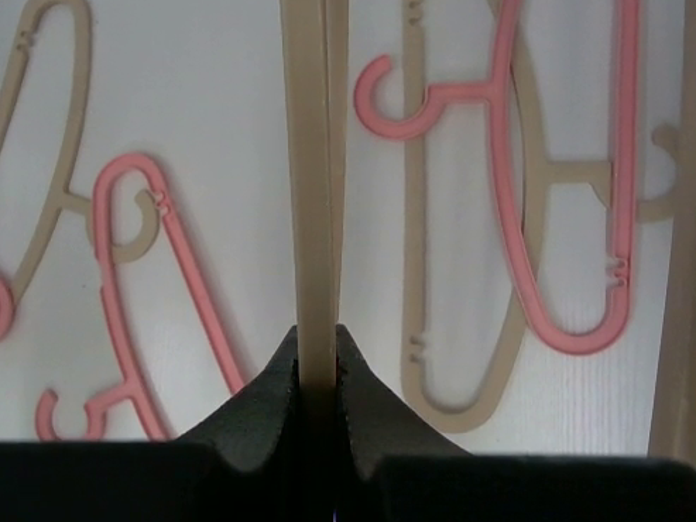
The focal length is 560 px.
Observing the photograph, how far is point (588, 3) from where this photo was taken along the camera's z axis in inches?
18.10

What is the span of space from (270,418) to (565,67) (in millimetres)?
460

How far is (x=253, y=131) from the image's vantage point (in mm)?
514

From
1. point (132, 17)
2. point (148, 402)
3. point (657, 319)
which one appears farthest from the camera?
point (132, 17)

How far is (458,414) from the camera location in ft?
1.49

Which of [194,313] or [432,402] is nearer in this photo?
[432,402]

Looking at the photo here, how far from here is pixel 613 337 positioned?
1.430 ft

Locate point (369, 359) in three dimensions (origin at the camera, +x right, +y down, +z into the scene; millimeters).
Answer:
(18, 84, 476)

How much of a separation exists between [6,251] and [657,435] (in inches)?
24.48

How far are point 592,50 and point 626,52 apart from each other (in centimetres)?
2.6

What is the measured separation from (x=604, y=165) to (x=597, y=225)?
4.8 centimetres

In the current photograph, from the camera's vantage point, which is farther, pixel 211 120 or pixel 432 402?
pixel 211 120

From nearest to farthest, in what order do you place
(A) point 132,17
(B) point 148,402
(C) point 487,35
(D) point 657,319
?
(D) point 657,319
(C) point 487,35
(B) point 148,402
(A) point 132,17

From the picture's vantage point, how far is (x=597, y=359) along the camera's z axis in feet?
1.44

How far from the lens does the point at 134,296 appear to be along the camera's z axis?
1.727 feet

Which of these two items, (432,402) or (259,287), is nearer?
(432,402)

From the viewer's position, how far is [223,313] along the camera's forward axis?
506 mm

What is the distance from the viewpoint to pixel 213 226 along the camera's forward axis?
1.690 feet

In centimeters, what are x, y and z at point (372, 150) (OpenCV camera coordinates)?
(2.1, -9.8, 48.9)

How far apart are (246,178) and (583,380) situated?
336mm

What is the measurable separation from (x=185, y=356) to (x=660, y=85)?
466mm

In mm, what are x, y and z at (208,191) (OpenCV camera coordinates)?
(-132, -66, 519)

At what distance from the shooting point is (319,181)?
0.10 meters
